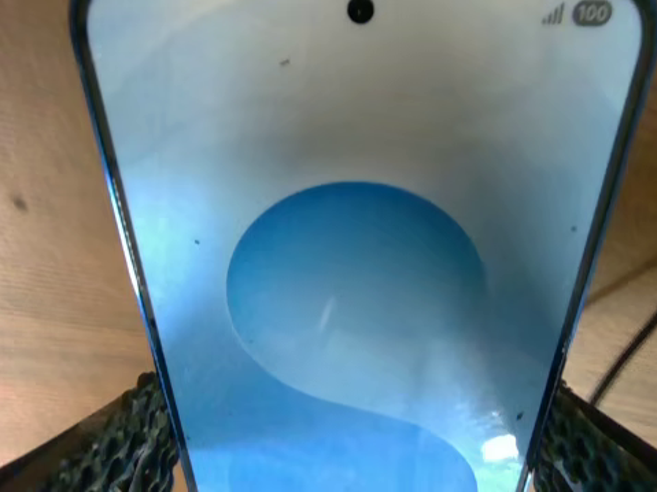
- Based on this photo, what's the distance between the surface at 174,459 and the surface at 43,185 in centimeters? Digits only.
= 10.9
- Give me the range from the camera to the surface at 146,244. (Unit: centimeters) Digits only.
= 7.2
- how far is the surface at 146,244 from the surface at 287,347 in real life
(Unit: centimeters) Digits only.
= 2.9
- Can you measure the surface at 571,169 to the surface at 595,321 in centimeters? Digits only.
= 17.7
- Give me the depth of the surface at 571,169. (Unit: centimeters) Digits only.
= 6.0
- Who is nearer to the camera, the surface at 287,347 or the surface at 43,185?
= surface at 287,347
- What's the range from the camera to the surface at 591,417 in centimeters? Digits only.
= 7.2
- Looking at this photo, is the surface at 595,321 or the surface at 174,459 farther from where the picture was taken?
= surface at 595,321
